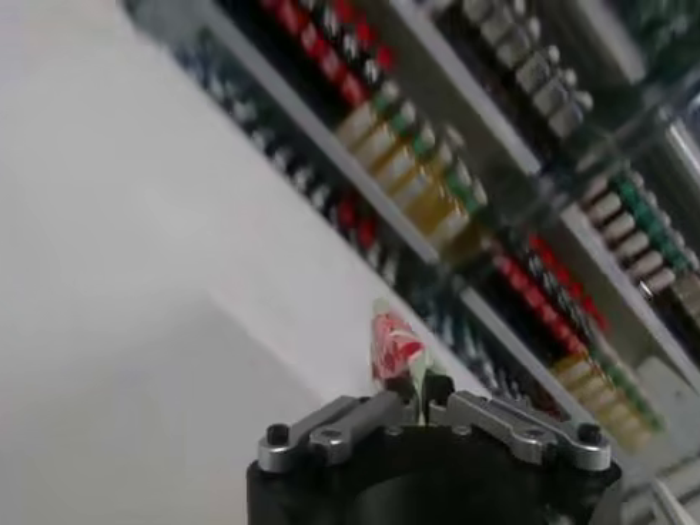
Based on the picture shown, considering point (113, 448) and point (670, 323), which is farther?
point (670, 323)

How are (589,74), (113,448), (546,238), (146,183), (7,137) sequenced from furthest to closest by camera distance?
(546,238) → (589,74) → (146,183) → (7,137) → (113,448)

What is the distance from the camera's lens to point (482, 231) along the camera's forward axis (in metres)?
1.20

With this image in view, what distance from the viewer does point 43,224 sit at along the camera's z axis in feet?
0.83

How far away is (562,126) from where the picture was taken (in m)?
1.19

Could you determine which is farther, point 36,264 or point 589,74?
point 589,74

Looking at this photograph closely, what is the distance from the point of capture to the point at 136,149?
14.16 inches

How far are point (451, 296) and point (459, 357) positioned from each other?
9.88 inches

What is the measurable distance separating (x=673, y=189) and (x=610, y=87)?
406 millimetres

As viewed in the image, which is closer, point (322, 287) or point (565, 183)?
point (322, 287)

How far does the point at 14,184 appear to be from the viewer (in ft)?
0.84

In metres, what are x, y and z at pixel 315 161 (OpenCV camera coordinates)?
(-0.100, -0.302, 1.439)

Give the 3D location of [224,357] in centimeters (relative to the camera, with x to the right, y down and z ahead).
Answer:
(-7.4, 5.7, 28.7)

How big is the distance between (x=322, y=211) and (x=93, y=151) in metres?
0.95

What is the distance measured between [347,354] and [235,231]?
136 millimetres

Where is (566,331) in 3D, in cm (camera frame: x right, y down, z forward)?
(64.2, 20.4, 133.7)

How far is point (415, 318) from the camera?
571mm

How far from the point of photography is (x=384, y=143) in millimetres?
1198

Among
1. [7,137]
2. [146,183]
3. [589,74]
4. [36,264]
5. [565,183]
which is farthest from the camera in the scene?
[589,74]

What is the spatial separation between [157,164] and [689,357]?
1.59 meters

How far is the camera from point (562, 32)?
130.5cm

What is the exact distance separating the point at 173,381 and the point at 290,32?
3.507 ft

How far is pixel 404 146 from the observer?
1210 mm
